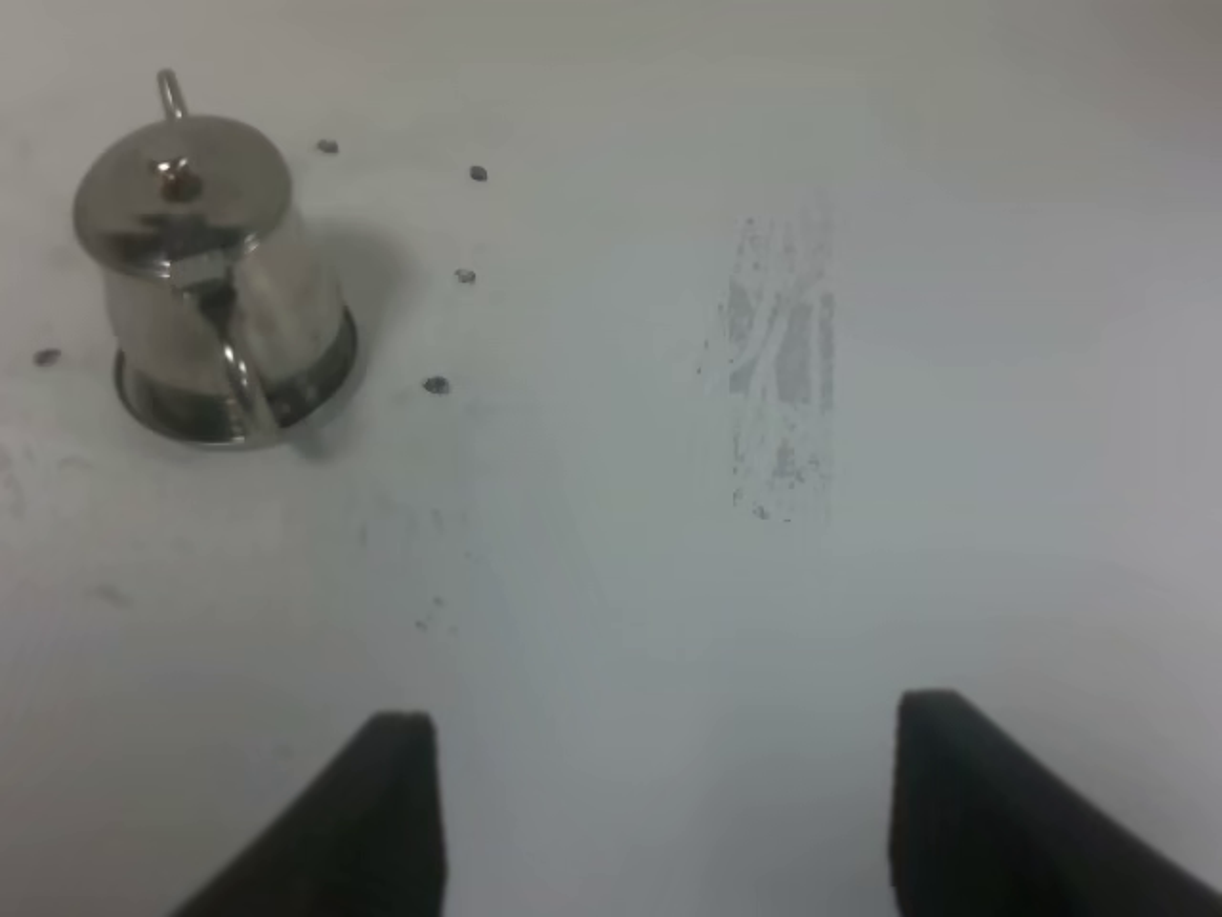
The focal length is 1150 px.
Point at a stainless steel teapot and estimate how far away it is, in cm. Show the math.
Location: (231, 323)
Endpoints: (139, 129), (270, 440)
Size in pixels = sqrt((270 - 139)**2 + (440 - 129)**2) = 337 px
Physical size ~ 11.8 cm
Distance = focal length * physical size / size in pixels = 1150 * 11.8 / 337 = 40.3 cm
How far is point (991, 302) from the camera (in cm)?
49.3
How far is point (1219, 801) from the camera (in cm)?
36.2
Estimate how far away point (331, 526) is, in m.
0.43
